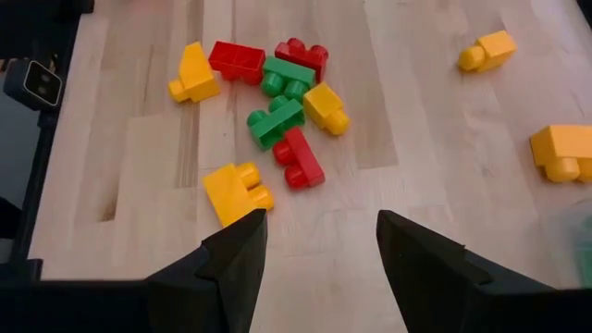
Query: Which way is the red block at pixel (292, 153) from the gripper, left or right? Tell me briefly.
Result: Pretty sure it's left.
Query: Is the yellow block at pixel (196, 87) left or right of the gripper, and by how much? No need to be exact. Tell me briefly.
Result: Estimate: 0.13 m to the left.
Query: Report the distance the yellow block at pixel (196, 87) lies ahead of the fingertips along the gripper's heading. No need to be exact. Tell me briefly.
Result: I'd say 0.28 m.
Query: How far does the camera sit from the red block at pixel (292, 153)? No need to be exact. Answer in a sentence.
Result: The camera is 0.33 m from the red block at pixel (292, 153).
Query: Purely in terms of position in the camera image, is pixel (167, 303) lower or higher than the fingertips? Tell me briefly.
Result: In the camera image, pixel (167, 303) appears lower than the fingertips.
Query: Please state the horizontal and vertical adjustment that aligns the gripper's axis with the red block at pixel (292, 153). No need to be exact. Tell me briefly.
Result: You'd move 0.02 m to the left and 0.04 m down.
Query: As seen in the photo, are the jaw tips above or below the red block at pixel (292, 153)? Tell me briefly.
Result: The jaw tips appear below the red block at pixel (292, 153) in the photo.
